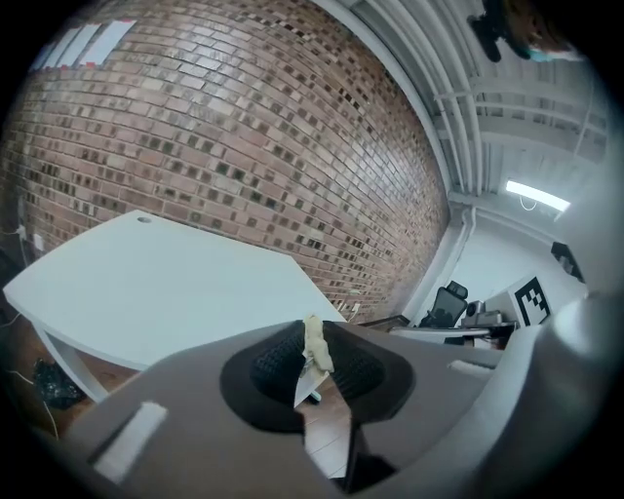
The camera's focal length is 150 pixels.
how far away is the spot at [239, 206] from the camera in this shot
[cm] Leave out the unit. 61.6
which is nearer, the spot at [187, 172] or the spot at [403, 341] spot at [403, 341]
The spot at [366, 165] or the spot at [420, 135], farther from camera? spot at [420, 135]
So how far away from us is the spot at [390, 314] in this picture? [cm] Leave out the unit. 216.7
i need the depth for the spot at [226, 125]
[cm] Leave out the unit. 45.4
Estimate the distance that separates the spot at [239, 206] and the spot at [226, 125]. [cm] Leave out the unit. 36.3
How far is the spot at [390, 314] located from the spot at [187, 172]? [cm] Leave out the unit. 286.0
